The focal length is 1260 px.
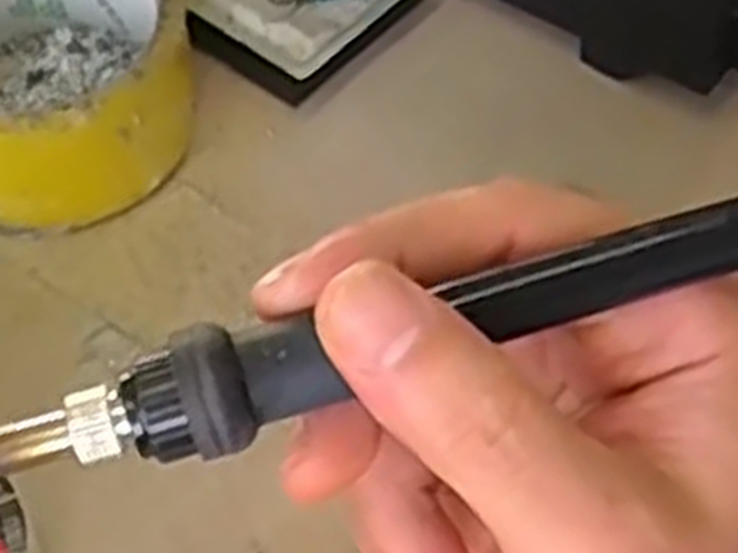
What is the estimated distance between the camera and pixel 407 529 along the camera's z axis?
23.8 centimetres

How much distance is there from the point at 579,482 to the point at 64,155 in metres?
0.188

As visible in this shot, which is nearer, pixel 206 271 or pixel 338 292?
pixel 338 292

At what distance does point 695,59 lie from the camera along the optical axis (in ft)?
1.244

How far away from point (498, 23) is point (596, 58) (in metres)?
0.034

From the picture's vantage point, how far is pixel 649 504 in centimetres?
21.2

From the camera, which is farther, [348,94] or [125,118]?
[348,94]

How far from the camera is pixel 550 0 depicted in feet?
1.313

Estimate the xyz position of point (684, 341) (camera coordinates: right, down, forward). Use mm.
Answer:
(57, 12, 230)

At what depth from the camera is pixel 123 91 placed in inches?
13.29

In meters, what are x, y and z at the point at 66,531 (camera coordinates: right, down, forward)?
(-0.076, 0.064, 0.313)

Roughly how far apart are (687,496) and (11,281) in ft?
0.695

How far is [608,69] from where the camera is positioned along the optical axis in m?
0.402

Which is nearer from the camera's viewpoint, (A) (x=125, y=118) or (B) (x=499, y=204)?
(B) (x=499, y=204)

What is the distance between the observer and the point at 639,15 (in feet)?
1.257

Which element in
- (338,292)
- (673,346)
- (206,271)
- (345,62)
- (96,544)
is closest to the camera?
(338,292)

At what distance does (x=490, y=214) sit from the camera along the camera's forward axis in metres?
0.230

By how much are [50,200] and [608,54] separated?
0.180 metres

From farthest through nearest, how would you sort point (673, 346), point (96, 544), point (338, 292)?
point (96, 544) → point (673, 346) → point (338, 292)

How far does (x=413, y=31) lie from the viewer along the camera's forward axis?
0.412 metres

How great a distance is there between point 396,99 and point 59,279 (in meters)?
0.120

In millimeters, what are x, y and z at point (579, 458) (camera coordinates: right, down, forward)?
(34, 30, 207)

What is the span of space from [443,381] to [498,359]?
1.1 cm
